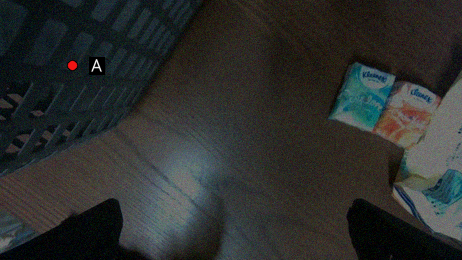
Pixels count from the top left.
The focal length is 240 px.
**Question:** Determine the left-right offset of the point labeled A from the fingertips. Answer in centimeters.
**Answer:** Left: 10.3 cm.

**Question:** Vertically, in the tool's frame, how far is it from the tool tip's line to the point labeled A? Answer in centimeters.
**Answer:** Up: 4.4 cm.

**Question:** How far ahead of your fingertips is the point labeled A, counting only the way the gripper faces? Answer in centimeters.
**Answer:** 8.4 cm.

